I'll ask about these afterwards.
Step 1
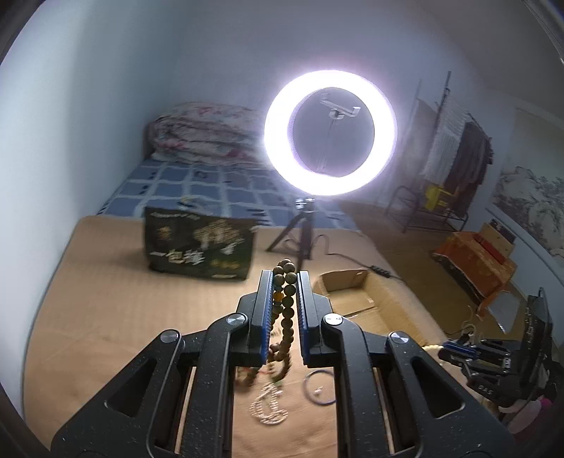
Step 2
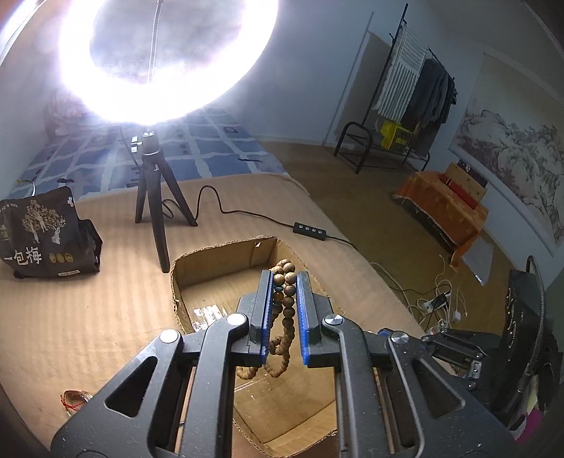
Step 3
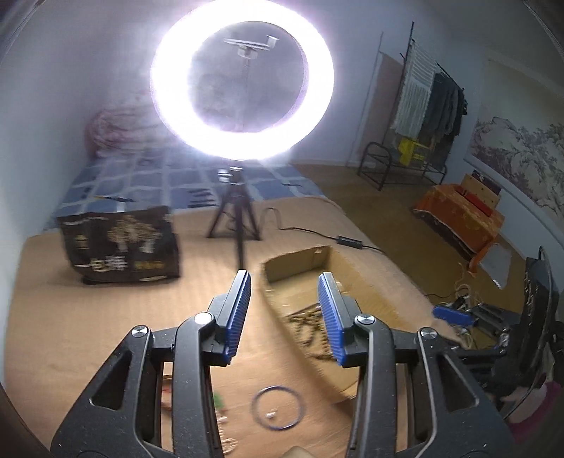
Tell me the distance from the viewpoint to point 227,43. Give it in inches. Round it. 8 inches.
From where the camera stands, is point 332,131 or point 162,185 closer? Point 162,185.
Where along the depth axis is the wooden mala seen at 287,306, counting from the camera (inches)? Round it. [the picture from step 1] 4 inches.
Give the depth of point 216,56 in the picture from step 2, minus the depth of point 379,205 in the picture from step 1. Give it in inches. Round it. -83 inches.
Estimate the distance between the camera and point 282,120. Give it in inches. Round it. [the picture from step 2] 66 inches.
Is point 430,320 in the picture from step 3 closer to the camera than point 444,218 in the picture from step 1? Yes.
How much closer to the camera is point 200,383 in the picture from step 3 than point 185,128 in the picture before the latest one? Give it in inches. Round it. 29 inches.
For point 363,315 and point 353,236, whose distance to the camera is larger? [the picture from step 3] Point 353,236.
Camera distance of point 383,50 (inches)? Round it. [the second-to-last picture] 59 inches.
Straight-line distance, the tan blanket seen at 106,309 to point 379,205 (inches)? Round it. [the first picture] 97 inches.
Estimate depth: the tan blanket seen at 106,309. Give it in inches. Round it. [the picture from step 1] 11 inches.
